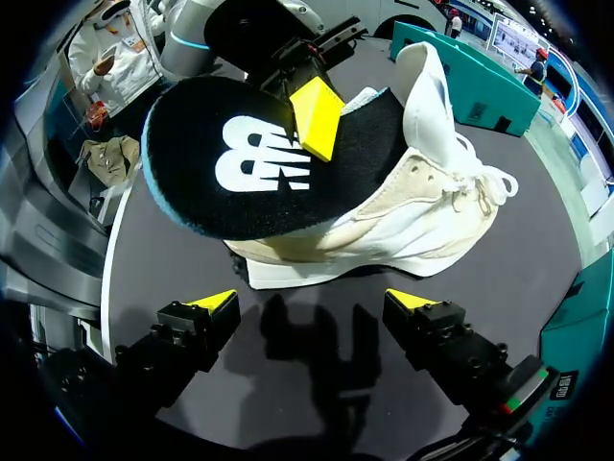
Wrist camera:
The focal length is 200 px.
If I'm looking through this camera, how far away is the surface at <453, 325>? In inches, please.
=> 2.2 in
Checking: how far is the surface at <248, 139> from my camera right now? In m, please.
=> 0.062 m
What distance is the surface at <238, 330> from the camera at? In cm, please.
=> 15.8 cm
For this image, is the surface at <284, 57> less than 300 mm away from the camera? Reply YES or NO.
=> YES
